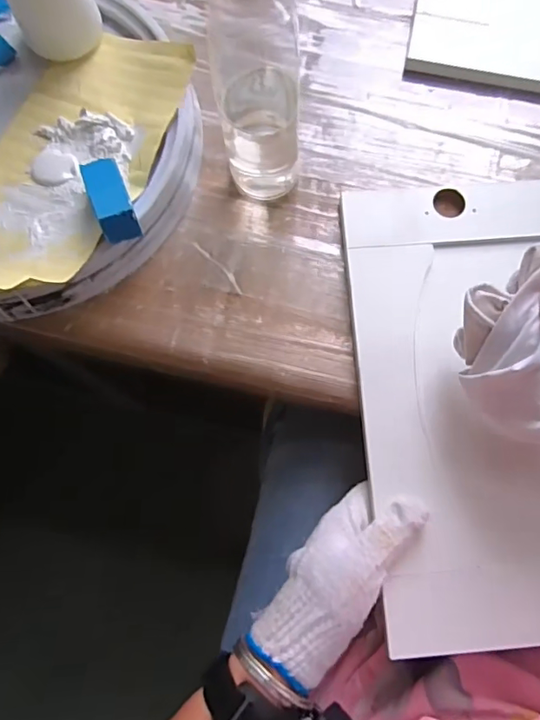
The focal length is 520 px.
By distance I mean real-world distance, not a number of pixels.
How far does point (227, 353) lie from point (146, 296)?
77mm

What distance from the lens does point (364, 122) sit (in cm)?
44.3

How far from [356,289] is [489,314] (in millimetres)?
109

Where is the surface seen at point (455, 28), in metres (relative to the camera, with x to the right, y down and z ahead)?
(0.168, -0.299, 0.463)

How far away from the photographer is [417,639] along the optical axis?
0.33 metres

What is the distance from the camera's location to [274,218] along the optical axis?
42.8 centimetres

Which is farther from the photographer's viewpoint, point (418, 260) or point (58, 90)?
point (58, 90)

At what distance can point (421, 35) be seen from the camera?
0.46 meters

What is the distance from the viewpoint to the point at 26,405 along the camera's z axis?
1.14m

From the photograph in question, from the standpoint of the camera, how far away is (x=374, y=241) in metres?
0.40

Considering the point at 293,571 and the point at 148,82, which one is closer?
the point at 293,571

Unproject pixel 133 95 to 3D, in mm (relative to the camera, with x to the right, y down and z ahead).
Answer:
(-108, -212, 431)

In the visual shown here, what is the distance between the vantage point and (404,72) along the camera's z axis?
45.5cm

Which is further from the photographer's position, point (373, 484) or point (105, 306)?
point (105, 306)

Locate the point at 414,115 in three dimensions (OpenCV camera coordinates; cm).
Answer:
(12.5, -21.0, 44.2)

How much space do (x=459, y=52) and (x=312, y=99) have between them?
0.14 metres

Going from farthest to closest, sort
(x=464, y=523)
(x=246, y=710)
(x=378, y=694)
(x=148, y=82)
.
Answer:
(x=148, y=82) → (x=378, y=694) → (x=464, y=523) → (x=246, y=710)

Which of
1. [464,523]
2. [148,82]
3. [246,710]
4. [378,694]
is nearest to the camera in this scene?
[246,710]

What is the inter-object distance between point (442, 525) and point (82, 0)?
1.556 feet

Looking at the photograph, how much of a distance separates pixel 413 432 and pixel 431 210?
176 millimetres

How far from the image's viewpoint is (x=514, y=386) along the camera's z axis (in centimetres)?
29.5

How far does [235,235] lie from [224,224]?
1.3 cm

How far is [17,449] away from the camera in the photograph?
117.5 cm
